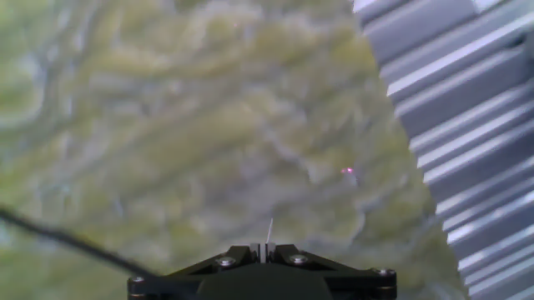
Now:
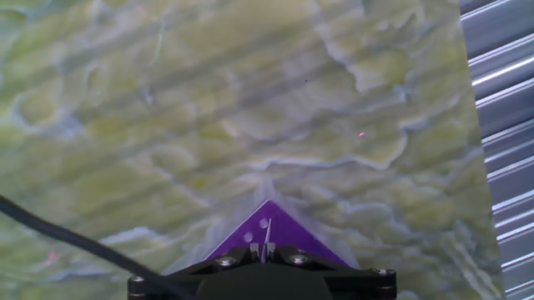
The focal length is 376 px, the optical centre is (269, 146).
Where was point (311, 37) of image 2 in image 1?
[261, 143]
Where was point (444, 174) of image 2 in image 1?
[406, 242]
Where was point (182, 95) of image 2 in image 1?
[153, 203]
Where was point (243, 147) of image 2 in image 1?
[214, 239]
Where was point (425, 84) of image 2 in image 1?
[372, 169]
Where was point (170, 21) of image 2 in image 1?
[135, 145]
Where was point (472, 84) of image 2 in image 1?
[418, 164]
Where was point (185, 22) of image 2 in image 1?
[148, 144]
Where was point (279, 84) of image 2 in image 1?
[239, 184]
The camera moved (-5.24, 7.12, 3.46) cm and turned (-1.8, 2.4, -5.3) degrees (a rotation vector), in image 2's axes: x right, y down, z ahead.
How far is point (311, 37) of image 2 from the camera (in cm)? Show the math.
Same point in image 1: (261, 143)
Lens distortion: small
Without the rotation = (261, 143) rotated by (1.8, -2.4, 5.3) degrees = (246, 130)
Parallax in y = 130 − 37 = 93 px
Pixels from centre = 130 − 146 = -16 px
Depth = (focal length × move down − pixels from centre × move ahead) ÷ parallax = (376 × 7.12 − (-16) × 3.46) ÷ 93 = (2677.12 − (-55.36)) ÷ 93 = 2732.48 ÷ 93 = 29.4 cm
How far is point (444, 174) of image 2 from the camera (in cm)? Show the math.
Same point in image 1: (406, 242)
Lens distortion: small
Without the rotation = (406, 242) rotated by (1.8, -2.4, 5.3) degrees = (379, 240)
Parallax in y = 240 − 174 = 66 px
Pixels from centre = 240 − 146 = 94 px
Depth = (focal length × move down − pixels from centre × move ahead) ÷ parallax = (376 × 7.12 − 94 × 3.46) ÷ 66 = (2677.12 − 325.24) ÷ 66 = 2351.88 ÷ 66 = 35.6 cm
